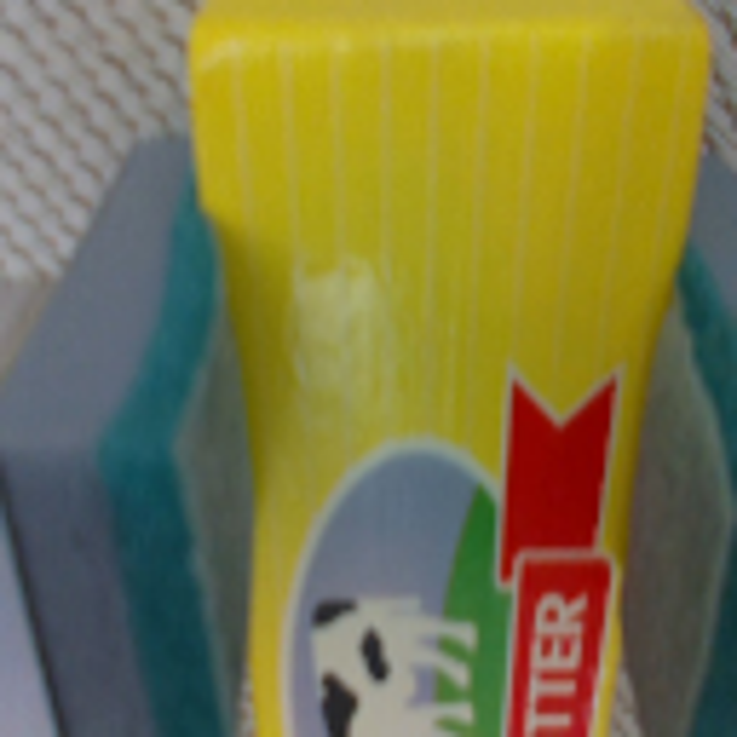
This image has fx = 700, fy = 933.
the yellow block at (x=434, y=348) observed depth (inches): 2.1
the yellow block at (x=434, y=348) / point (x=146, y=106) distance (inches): 1.3
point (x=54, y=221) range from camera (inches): 2.7
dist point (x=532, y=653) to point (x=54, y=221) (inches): 2.1
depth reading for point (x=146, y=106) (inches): 2.5
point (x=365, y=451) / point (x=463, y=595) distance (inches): 0.6
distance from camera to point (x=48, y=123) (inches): 2.6
